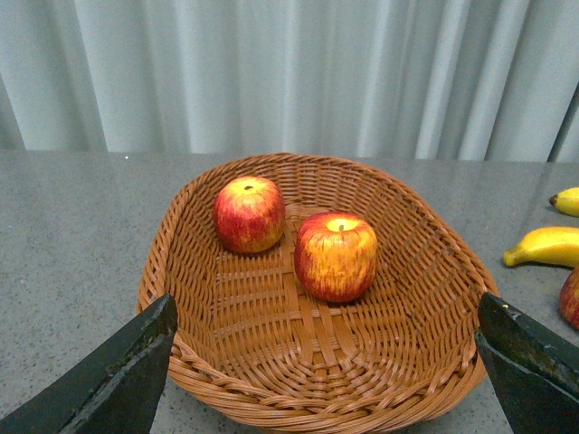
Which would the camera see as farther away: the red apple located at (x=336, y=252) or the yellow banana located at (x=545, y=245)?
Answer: The yellow banana
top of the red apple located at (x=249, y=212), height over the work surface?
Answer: 7.8 centimetres
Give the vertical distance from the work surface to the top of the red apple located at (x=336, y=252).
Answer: 7.3 centimetres
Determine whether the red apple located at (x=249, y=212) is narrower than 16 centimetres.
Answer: Yes
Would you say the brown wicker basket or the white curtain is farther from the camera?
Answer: The white curtain
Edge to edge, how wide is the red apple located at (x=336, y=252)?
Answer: 6.4 centimetres
